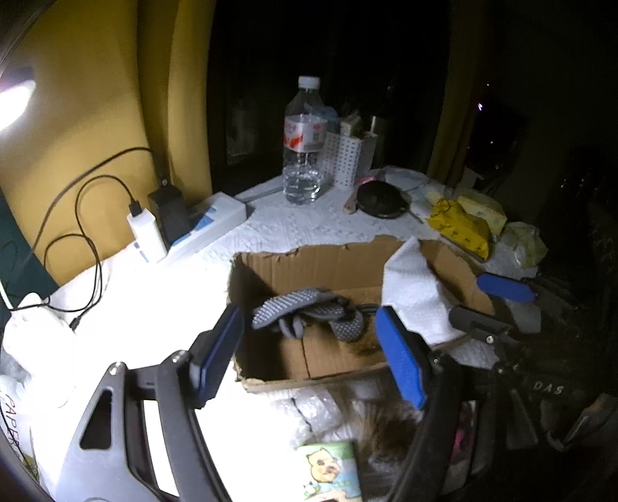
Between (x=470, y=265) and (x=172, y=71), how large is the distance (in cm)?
51.8

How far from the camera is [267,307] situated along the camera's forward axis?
200 millimetres

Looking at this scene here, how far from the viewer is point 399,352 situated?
86 millimetres

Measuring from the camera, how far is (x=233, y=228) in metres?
0.353

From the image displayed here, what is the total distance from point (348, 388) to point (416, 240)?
0.178 m

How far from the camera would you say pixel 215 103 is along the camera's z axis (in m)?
0.313

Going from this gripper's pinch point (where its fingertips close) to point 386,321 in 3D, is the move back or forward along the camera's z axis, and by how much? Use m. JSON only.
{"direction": "back", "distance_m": 0.026}

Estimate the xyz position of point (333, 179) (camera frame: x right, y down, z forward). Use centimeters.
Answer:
(5.5, -14.6, 48.6)

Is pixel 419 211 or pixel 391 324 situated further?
pixel 419 211

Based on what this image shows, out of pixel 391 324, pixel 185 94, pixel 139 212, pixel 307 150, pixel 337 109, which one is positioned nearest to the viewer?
pixel 391 324

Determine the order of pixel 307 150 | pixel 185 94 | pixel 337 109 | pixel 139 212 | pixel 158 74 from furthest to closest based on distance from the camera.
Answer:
pixel 337 109, pixel 307 150, pixel 139 212, pixel 185 94, pixel 158 74

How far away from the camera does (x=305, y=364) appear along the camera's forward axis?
0.689 ft

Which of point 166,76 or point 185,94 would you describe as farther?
point 185,94

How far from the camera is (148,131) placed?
0.214 metres

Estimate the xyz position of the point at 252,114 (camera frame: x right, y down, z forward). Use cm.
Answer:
(-13.4, -32.5, 50.0)

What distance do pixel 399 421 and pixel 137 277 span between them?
0.341 meters

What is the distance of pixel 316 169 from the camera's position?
0.389m

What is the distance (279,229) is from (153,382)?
313 millimetres

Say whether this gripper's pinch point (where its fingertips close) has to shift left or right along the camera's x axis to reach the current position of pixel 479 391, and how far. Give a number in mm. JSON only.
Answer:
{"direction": "right", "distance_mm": 63}

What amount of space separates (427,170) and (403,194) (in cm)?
42.5

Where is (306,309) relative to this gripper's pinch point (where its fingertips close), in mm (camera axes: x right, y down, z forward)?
(-1, 17, 67)

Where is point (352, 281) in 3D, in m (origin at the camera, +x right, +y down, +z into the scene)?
(0.053, 0.039, 0.278)

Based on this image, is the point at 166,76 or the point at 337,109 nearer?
the point at 166,76

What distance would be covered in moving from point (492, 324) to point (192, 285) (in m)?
0.302

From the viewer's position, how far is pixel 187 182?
1.004 feet

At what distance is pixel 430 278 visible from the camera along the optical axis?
0.646ft

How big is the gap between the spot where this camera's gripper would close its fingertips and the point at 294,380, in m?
0.055
